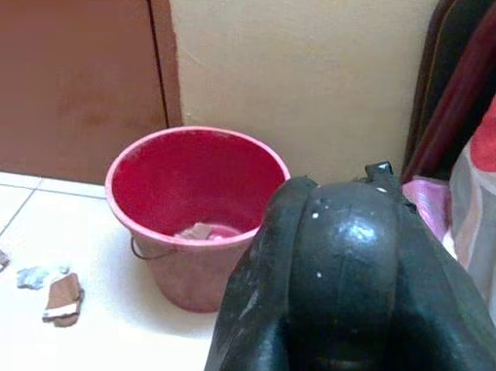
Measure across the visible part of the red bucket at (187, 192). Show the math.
True size ≈ 27.5 cm
Opposite edges: (148, 267), (221, 130)
Size in the image = √((221 − 148)² + (267 − 130)²) = 155 px
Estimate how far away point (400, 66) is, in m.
0.673
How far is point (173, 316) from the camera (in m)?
0.772
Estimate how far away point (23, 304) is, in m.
0.752
